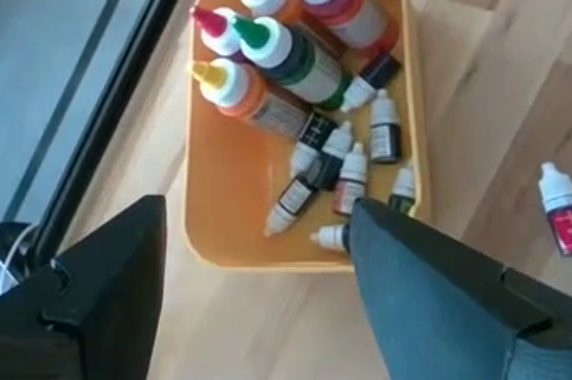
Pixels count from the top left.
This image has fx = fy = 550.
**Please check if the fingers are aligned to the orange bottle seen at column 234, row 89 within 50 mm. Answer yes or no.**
Yes

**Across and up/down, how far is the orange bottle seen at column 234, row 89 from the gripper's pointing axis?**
Left: 1 mm and down: 34 mm

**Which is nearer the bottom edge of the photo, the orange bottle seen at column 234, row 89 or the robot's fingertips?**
The robot's fingertips

